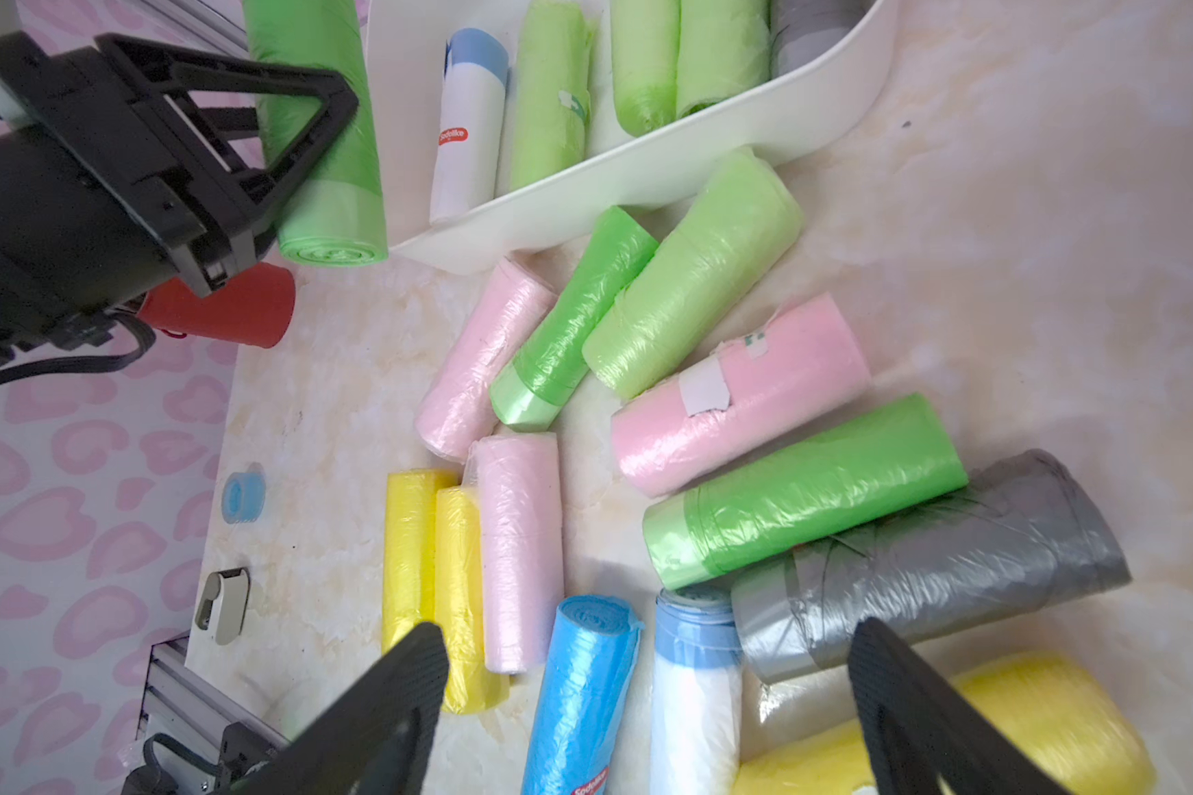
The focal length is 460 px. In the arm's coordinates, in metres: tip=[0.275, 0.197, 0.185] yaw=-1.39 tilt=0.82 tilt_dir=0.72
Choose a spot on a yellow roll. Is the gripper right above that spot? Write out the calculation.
Yellow roll: pixel (477, 690)
Going straight down, the gripper lands at: (785, 562)
Error right in the image ≈ -0.191 m
Error up in the image ≈ -0.083 m
Image right, in the arm's axes = (cos(yaw), sin(yaw)) = (cos(-1.39), sin(-1.39)) = (0.180, -0.984)
Image up, in the arm's axes = (-sin(yaw), cos(yaw)) = (0.984, 0.180)
Move = error right × image right + error up × image up = -0.191 × (0.180, -0.984) + (-0.083) × (0.984, 0.180) = (-0.116, 0.173) m
Goal = tip + move = (0.275, 0.197) + (-0.116, 0.173) = (0.159, 0.370) m
Length of the move = √((-0.116)² + 0.173²) = 0.208 m
Lined up (within 0.02 m)? 0.208 ≥ 0.02, so no
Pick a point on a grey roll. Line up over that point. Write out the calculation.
Grey roll: pixel (1008, 548)
Going straight down, the gripper lands at: (785, 562)
Error right in the image ≈ 0.084 m
Error up in the image ≈ 0.012 m
Image right, in the arm's axes = (cos(yaw), sin(yaw)) = (cos(-1.39), sin(-1.39)) = (0.180, -0.984)
Image up, in the arm's axes = (-sin(yaw), cos(yaw)) = (0.984, 0.180)
Move = error right × image right + error up × image up = 0.084 × (0.180, -0.984) + 0.012 × (0.984, 0.180) = (0.027, -0.080) m
Goal = tip + move = (0.275, 0.197) + (0.027, -0.080) = (0.302, 0.117) m
Length of the move = √(0.027² + (-0.080)²) = 0.084 m
Lined up before moving (within 0.02 m)? 0.084 ≥ 0.02, so no
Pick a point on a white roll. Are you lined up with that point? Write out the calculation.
White roll: pixel (473, 97)
Going straight down, the gripper lands at: (785, 562)
Error right in the image ≈ -0.208 m
Error up in the image ≈ 0.304 m
Image right, in the arm's axes = (cos(yaw), sin(yaw)) = (cos(-1.39), sin(-1.39)) = (0.180, -0.984)
Image up, in the arm's axes = (-sin(yaw), cos(yaw)) = (0.984, 0.180)
Move = error right × image right + error up × image up = -0.208 × (0.180, -0.984) + 0.304 × (0.984, 0.180) = (0.262, 0.259) m
Goal = tip + move = (0.275, 0.197) + (0.262, 0.259) = (0.537, 0.456) m
Length of the move = √(0.262² + 0.259²) = 0.368 m
Lined up (within 0.02 m)? 0.368 ≥ 0.02, so no
